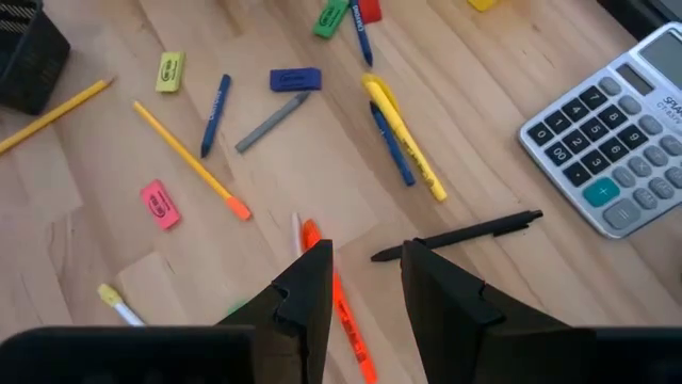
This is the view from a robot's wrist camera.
If the black pen seen at [458, 237] and the orange stick seen at [343, 309] swapped places, which one would move leftward in the picture, the orange stick seen at [343, 309] or the black pen seen at [458, 237]?
=> the black pen
To approach the orange stick seen at [343, 309] from the side away from the black pen seen at [458, 237], do I come in from the left or right, in the camera view?
=> left
